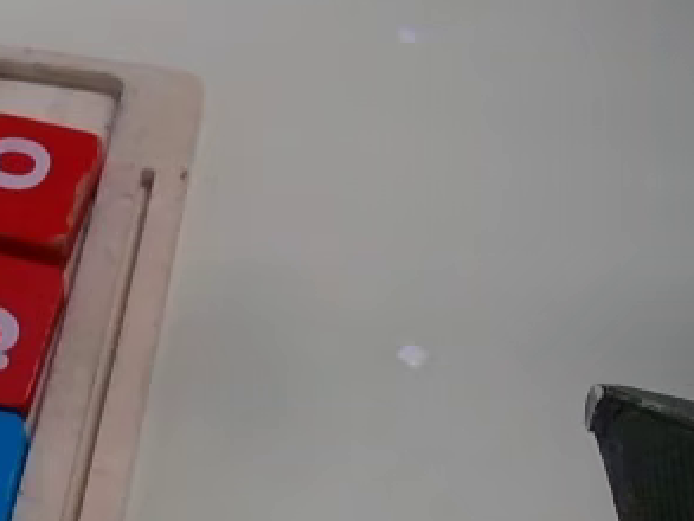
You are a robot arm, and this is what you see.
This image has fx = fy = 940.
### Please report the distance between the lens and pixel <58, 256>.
7.1 in

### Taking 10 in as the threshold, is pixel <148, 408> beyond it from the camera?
no

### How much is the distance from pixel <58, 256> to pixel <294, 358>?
2.0 in

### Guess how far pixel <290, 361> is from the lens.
7.2 in

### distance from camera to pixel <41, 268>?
6.9 in

